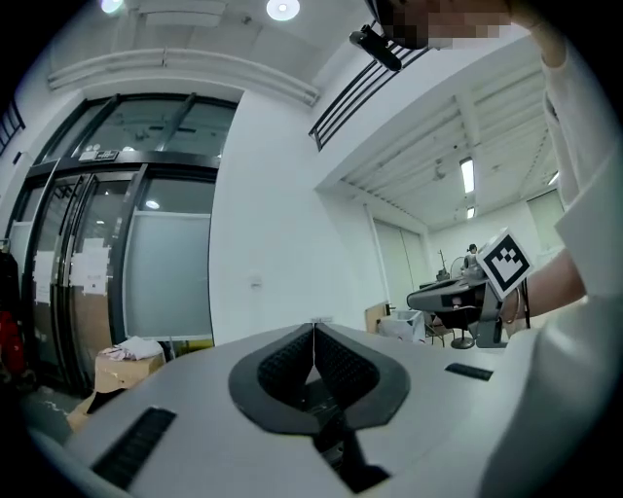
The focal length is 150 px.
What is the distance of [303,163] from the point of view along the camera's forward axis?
191.6cm

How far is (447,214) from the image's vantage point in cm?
367.2

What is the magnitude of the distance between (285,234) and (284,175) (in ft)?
2.598

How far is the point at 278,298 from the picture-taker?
1.273m

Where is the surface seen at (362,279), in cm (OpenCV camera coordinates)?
(71.0, 41.1, 197.8)

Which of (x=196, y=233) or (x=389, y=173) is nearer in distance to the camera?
(x=196, y=233)

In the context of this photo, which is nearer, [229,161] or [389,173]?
[229,161]

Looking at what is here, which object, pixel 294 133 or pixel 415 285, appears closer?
pixel 294 133

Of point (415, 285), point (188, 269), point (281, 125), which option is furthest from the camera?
point (415, 285)

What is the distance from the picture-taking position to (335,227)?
1.926 meters

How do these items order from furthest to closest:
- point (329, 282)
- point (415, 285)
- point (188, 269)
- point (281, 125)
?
point (415, 285) > point (281, 125) > point (329, 282) > point (188, 269)

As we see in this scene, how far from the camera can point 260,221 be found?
4.464 ft

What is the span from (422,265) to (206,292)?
5.437 meters

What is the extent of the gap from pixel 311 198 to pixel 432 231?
5.403m

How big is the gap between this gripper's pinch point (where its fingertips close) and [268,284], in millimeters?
1234

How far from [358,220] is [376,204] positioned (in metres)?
0.761

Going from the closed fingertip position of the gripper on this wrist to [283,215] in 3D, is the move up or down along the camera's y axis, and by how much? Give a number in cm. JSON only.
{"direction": "up", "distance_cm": 42.9}

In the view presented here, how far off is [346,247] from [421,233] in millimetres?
4398

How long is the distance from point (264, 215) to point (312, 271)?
770mm

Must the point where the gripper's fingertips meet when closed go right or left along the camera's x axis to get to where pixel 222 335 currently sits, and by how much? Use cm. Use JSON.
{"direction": "left", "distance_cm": 69.5}

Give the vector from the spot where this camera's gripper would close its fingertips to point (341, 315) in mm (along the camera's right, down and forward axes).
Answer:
(331, 708, 1498)

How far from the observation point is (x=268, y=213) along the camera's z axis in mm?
1425

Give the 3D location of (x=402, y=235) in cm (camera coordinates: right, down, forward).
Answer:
(245.2, -39.8, 360.0)

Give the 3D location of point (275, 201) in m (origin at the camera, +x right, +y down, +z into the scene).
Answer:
(-0.389, -0.527, 1.511)

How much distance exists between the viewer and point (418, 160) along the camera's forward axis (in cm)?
172.5

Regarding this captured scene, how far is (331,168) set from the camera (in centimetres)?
161.6

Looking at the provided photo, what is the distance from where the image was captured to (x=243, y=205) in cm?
130.0
